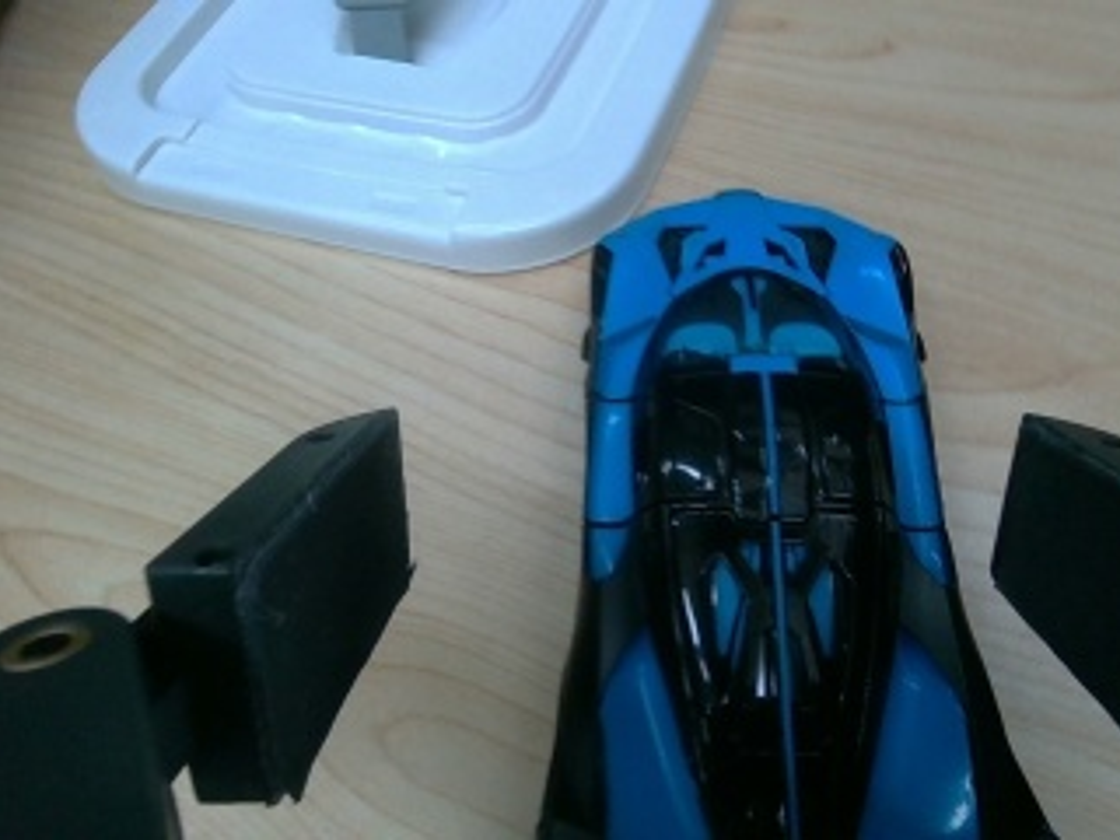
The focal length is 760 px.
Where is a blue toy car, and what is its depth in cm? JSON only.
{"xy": [778, 708], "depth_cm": 10.9}
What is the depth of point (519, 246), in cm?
18.6
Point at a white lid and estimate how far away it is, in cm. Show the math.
Position in the image: (463, 159)
Edge pixels: (82, 136), (670, 136)
Size in pixels = 670 - 82 = 588 px
Physical size ≈ 16.2 cm
Distance from the camera = focal length × physical size / size in pixels = 760 × 16.2 / 588 = 20.9 cm
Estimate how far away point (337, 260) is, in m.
0.195
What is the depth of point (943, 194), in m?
0.197
